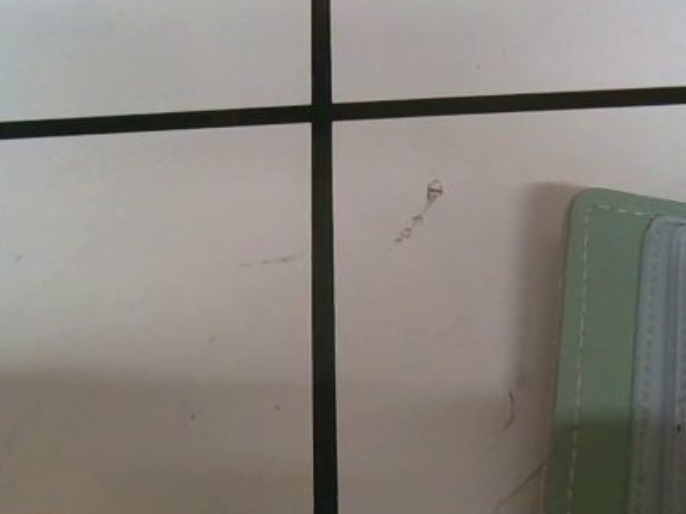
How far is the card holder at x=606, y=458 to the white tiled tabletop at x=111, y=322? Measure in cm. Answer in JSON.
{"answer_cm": 8.6}
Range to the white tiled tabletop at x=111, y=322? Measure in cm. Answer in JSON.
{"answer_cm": 12.0}
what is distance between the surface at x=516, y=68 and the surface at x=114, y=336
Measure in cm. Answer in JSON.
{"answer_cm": 8.9}
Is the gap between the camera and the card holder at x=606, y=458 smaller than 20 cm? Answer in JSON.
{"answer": true}
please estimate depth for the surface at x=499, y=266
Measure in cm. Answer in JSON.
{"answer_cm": 11.6}
